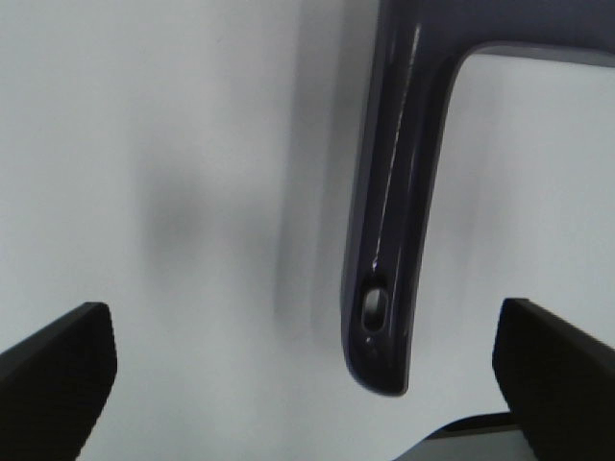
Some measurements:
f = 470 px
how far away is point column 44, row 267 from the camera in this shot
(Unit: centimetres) Around 21.8 cm.
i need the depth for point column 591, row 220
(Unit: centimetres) Roughly 22.1 cm.
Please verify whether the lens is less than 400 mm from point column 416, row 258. yes
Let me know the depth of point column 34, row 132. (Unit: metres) It's roughly 0.205 m from the lens.
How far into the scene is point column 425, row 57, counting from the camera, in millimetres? Depth: 192 mm.
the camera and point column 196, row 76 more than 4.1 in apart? yes
